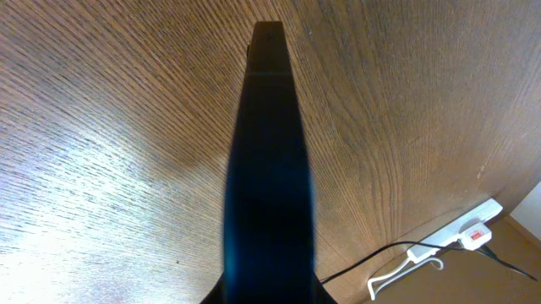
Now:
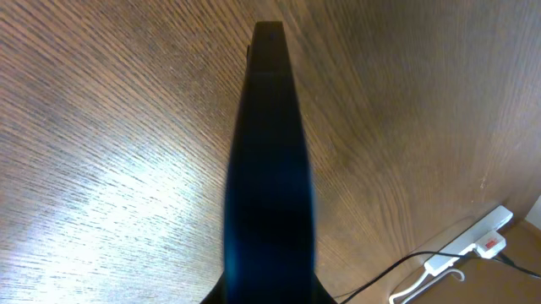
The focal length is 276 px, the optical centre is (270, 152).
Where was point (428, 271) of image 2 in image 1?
[409, 258]
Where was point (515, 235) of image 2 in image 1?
[499, 229]
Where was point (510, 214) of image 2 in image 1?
[500, 207]
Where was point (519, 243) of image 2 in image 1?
[502, 237]
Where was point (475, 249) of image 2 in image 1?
[460, 240]
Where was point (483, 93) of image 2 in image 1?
[505, 63]
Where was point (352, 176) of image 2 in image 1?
[344, 144]
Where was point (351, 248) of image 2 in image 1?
[335, 228]
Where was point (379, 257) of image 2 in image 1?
[363, 240]
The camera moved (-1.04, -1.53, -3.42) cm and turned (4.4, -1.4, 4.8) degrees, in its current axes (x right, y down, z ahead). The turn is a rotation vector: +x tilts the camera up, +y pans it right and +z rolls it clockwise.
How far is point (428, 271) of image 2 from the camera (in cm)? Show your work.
Same point in image 1: (409, 258)
Lens distortion: small
With the camera's turn undone = (409, 258) rotated by (-4.4, 1.4, -4.8) degrees = (432, 272)
Disparity in x = 432 − 428 = 4 px, too small to triangulate
Estimated depth ≈ 59.8 cm
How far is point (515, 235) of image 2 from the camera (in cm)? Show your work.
Same point in image 1: (499, 229)
Lens distortion: small
With the camera's turn undone = (499, 229) rotated by (-4.4, 1.4, -4.8) degrees = (523, 233)
Disparity in x = 523 − 515 = 8 px, too small to triangulate
Estimated depth ≈ 89.1 cm
